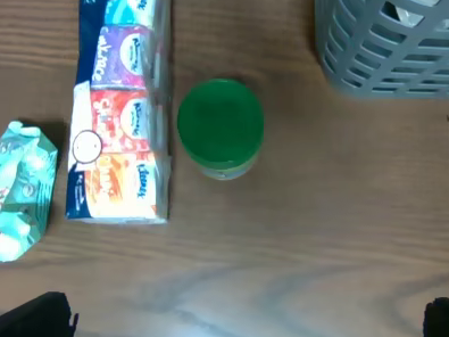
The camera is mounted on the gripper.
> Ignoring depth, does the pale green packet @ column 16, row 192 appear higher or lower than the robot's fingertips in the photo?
higher
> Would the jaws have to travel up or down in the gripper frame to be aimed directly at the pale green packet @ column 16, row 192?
down
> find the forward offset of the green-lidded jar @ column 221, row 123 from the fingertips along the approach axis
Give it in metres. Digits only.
0.20
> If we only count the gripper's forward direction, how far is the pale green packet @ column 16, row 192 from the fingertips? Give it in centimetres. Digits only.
20
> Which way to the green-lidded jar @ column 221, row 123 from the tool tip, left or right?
left
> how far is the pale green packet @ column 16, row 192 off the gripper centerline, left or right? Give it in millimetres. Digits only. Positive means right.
-195
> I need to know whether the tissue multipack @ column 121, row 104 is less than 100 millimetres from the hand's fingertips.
no
